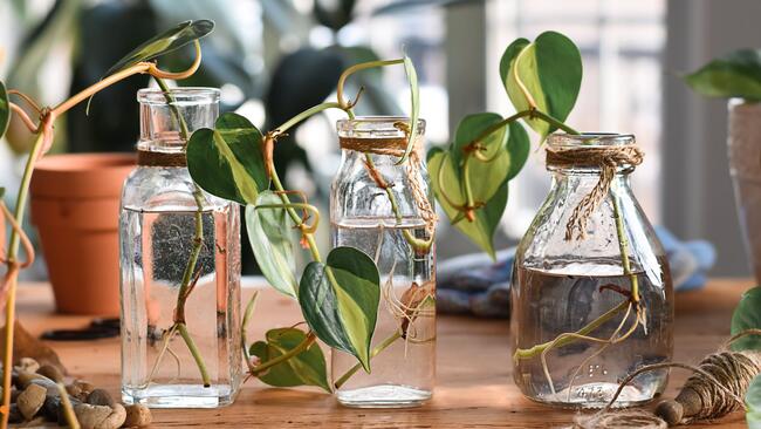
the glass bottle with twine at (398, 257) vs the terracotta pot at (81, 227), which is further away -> the terracotta pot
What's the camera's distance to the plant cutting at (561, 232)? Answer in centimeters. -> about 88 cm
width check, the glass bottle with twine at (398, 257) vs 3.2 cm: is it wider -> yep
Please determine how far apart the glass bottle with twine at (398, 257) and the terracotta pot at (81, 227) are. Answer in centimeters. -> about 29 cm
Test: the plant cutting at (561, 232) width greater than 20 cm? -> nope
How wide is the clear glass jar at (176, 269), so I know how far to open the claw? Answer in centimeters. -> about 6 cm
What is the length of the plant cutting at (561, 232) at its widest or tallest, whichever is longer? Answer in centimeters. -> about 18 cm
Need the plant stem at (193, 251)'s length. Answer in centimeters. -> about 15 cm
